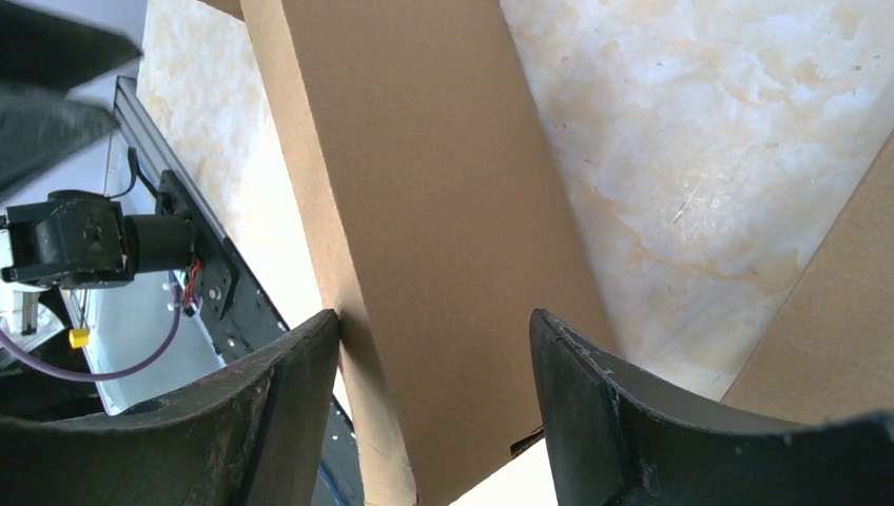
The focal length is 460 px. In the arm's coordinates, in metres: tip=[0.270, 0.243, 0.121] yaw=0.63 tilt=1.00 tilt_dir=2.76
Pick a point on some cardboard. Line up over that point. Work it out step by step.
Cardboard: pixel (817, 373)
Going straight down, the gripper lands at: (435, 318)
Error right in the image ~ 0.100 m
Error up in the image ~ -0.016 m
Image right, in the arm's axes = (cos(yaw), sin(yaw)) = (cos(0.63), sin(0.63)) = (0.808, 0.589)
Image up, in the arm's axes = (-sin(yaw), cos(yaw)) = (-0.589, 0.808)
Move = error right * image right + error up * image up = 0.100 * (0.808, 0.589) + (-0.016) * (-0.589, 0.808) = (0.090, 0.046) m
New position = tip + move = (0.270, 0.243) + (0.090, 0.046) = (0.360, 0.289) m
Length of the move = sqrt(0.090**2 + 0.046**2) = 0.101 m
Already lined up (within 0.02 m)? 0.101 >= 0.02, so no
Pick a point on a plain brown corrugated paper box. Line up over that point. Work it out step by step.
Plain brown corrugated paper box: pixel (442, 231)
Going straight down, the gripper lands at: (435, 318)
Error right in the image ~ -0.005 m
Error up in the image ~ 0.029 m
Image right, in the arm's axes = (cos(yaw), sin(yaw)) = (cos(0.63), sin(0.63)) = (0.808, 0.589)
Image up, in the arm's axes = (-sin(yaw), cos(yaw)) = (-0.589, 0.808)
Move = error right * image right + error up * image up = -0.005 * (0.808, 0.589) + 0.029 * (-0.589, 0.808) = (-0.021, 0.020) m
New position = tip + move = (0.270, 0.243) + (-0.021, 0.020) = (0.249, 0.263) m
Length of the move = sqrt((-0.021)**2 + 0.020**2) = 0.029 m
Already lined up (within 0.02 m)? 0.029 >= 0.02, so no
